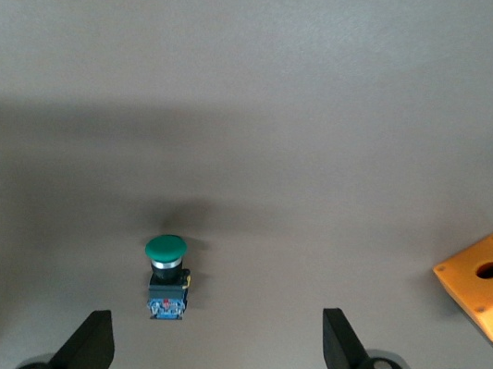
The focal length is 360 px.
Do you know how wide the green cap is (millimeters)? Somewhere near 37 mm.
